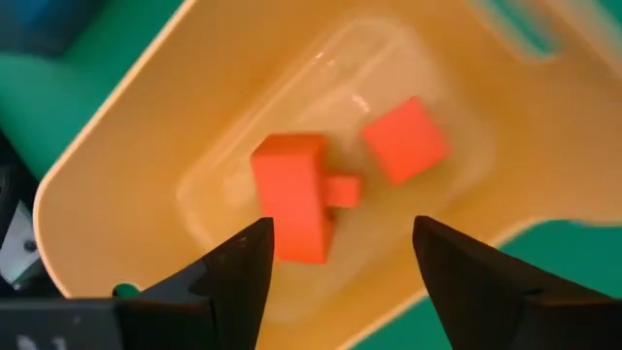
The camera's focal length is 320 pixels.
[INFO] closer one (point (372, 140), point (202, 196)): point (372, 140)
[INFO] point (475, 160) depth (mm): 169
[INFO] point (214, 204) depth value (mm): 202
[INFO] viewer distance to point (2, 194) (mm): 213
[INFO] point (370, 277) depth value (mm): 184
